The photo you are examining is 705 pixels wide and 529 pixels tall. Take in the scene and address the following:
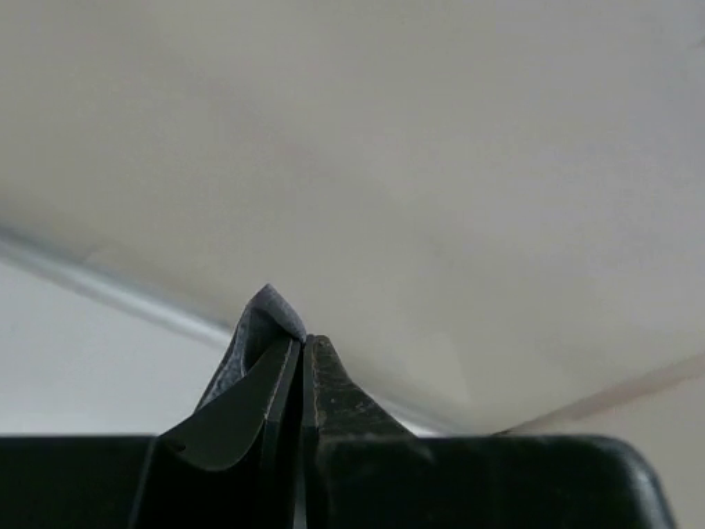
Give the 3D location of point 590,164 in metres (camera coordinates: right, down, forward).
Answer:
(0.222, -0.094, 0.521)

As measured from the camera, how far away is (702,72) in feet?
1.486

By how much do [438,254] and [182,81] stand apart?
32.6 centimetres

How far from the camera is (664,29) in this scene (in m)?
0.422

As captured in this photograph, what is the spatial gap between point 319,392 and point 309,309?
59.3 centimetres

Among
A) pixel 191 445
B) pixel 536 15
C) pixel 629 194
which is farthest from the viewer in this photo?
pixel 629 194

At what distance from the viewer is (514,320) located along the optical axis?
2.398ft

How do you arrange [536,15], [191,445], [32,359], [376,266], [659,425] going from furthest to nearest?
[659,425] > [376,266] > [32,359] > [536,15] > [191,445]

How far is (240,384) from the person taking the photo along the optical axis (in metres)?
0.101

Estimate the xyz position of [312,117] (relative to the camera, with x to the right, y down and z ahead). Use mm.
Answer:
(-35, -125, 463)

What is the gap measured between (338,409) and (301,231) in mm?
492

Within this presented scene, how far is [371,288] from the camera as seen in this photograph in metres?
0.658

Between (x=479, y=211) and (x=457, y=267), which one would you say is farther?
(x=457, y=267)

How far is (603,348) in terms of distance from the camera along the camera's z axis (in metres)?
0.801

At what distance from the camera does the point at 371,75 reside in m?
0.436

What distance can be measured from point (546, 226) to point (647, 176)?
10.3cm

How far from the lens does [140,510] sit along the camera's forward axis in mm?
31

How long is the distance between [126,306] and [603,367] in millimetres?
698

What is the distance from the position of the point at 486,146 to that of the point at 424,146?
0.056 m

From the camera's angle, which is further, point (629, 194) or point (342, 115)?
point (629, 194)

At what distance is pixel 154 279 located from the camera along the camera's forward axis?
0.622 meters

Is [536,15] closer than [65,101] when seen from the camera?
Yes

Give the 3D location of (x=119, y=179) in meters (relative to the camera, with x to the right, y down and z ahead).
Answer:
(-0.221, -0.081, 0.505)
